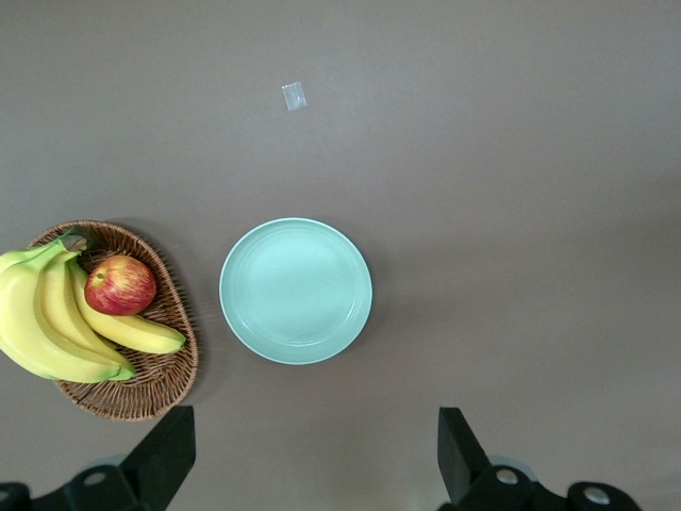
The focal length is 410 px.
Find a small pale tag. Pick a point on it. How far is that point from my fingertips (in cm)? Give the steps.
Where the fingertips would meet: at (317, 416), depth ~ 16.4 cm
Small pale tag: at (295, 96), depth ~ 50.9 cm
Ahead = object depth - fingertip depth = 50.9 - 16.4 = 34.5 cm
Right of the fingertips ~ -5.0 cm
Down from the fingertips ~ -26.5 cm
Total distance = sqrt(ahead**2 + right**2 + down**2) = sqrt(34.5**2 + (-5.0)**2 + (-26.5)**2) = 43.8 cm
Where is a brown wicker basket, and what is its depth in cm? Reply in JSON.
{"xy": [161, 388], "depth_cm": 56.9}
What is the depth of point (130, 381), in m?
0.573
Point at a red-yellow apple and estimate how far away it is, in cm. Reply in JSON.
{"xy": [120, 284], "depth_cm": 47.9}
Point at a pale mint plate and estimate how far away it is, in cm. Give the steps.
Position in the image: (297, 291)
Edges: (219, 291), (372, 291)
Size in pixels = 372 - 219 = 153 px
Real size ~ 19.9 cm
Distance from the camera = focal length * real size / size in pixels = 410 * 19.9 / 153 = 53.3 cm
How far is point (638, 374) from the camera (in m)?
0.588
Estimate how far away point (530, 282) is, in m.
0.560
